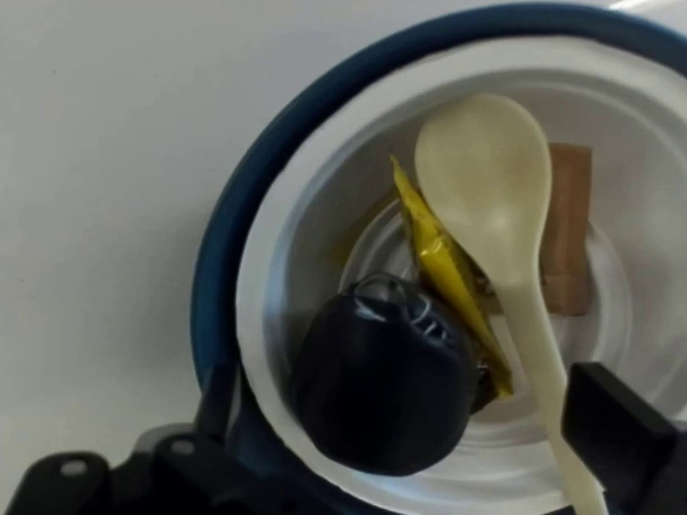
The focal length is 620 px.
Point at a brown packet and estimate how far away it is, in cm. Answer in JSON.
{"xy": [564, 261], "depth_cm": 19.2}
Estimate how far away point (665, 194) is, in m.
0.18
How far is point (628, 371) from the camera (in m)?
0.20
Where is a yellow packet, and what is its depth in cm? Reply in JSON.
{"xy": [441, 257], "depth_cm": 18.3}
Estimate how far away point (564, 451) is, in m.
0.20
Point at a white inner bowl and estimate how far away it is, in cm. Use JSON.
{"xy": [679, 217], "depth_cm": 18.0}
